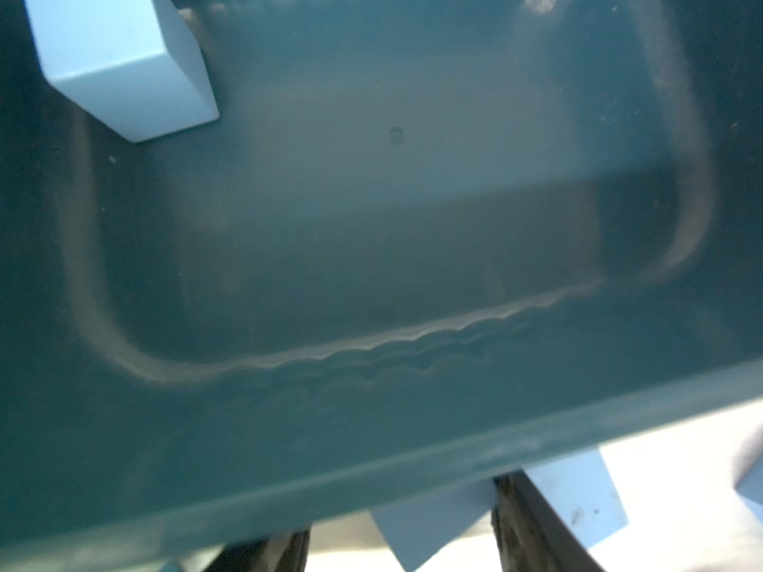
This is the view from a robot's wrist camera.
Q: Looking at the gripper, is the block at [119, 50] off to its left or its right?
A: Left
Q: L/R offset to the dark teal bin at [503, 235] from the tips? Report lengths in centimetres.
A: 4cm right
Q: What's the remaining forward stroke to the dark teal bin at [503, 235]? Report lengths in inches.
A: 2in
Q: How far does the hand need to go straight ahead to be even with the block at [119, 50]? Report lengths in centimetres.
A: 3cm
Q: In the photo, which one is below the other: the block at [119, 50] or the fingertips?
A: The fingertips
